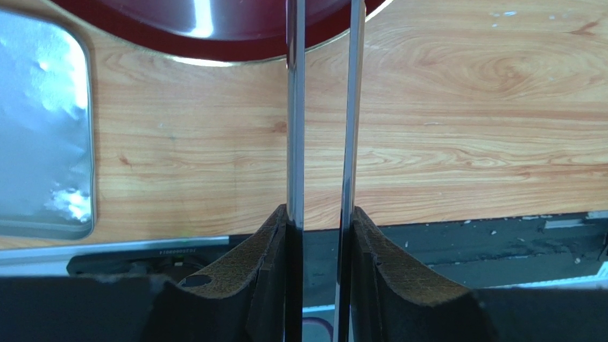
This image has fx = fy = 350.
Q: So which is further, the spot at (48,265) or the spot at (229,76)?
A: spot at (48,265)
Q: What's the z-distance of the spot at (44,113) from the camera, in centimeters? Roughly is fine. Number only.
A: 26
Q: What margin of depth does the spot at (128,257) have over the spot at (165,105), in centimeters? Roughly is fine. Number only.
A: 7
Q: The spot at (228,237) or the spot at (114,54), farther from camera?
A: spot at (228,237)
